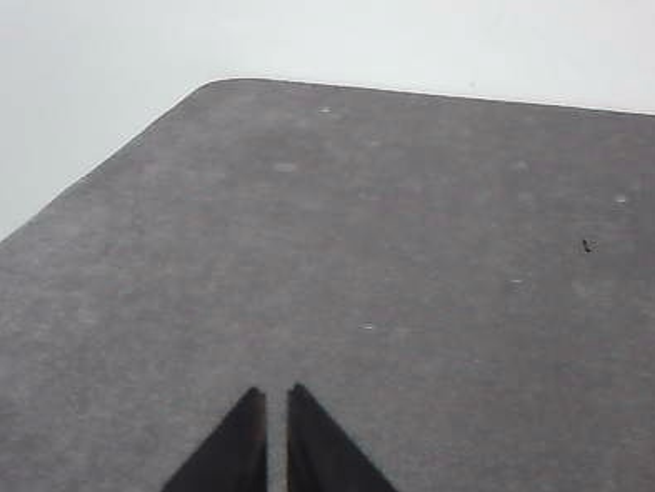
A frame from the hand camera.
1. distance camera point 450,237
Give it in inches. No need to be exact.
Close to 19 inches.
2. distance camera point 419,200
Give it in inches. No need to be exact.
Close to 21 inches.
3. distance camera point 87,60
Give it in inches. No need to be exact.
Close to 31 inches.
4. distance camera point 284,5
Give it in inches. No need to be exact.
Close to 29 inches.
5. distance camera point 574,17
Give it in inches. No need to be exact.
Close to 27 inches.
